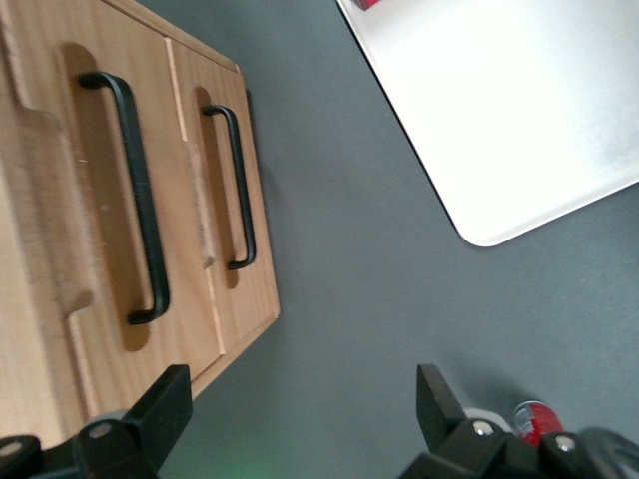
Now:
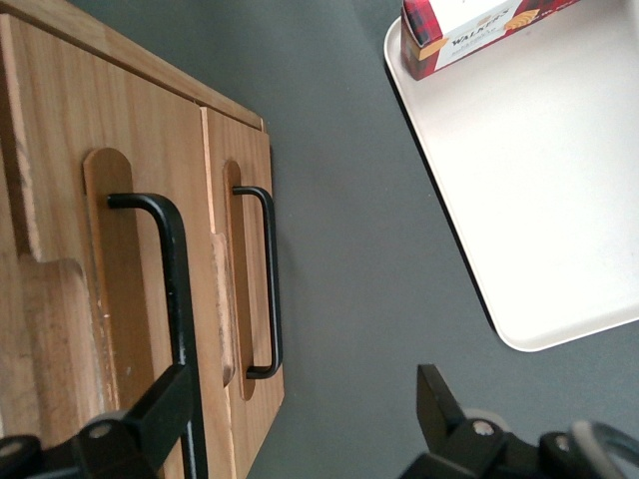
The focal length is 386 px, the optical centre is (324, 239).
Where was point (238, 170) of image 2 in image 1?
[207, 96]
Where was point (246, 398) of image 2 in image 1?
[229, 286]
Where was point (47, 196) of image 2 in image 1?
[29, 65]
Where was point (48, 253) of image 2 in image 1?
[34, 104]
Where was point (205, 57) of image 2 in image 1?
[184, 16]
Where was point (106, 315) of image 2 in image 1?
[83, 160]
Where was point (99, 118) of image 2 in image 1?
[67, 22]
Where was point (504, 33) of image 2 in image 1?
out of view
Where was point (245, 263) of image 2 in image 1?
[220, 175]
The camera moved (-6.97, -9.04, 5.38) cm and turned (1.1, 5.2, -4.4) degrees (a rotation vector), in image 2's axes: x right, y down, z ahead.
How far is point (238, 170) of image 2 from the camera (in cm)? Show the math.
Match in image 1: (207, 96)
Lens distortion: small
Without the rotation = (207, 96) rotated by (-1.1, -5.2, 4.4) degrees = (180, 90)
Disparity in y = 90 − 170 = -80 px
Pixels from centre = 90 − 239 = -149 px
Depth = (focal length × move down − pixels from centre × move ahead) / disparity = (386 × (-9.04) − (-149) × 5.38) / (-80) = (-3489.44 − (-801.62)) / (-80) = -2687.82 / (-80) = 33.6 cm
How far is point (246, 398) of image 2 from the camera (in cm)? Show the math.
Match in image 1: (229, 286)
Lens distortion: small
Without the rotation = (229, 286) rotated by (-1.1, -5.2, 4.4) degrees = (187, 286)
Disparity in y = 286 − 398 = -112 px
Pixels from centre = 286 − 239 = 47 px
Depth = (focal length × move down − pixels from centre × move ahead) / disparity = (386 × (-9.04) − 47 × 5.38) / (-112) = (-3489.44 − 252.86) / (-112) = -3742.3 / (-112) = 33.4 cm
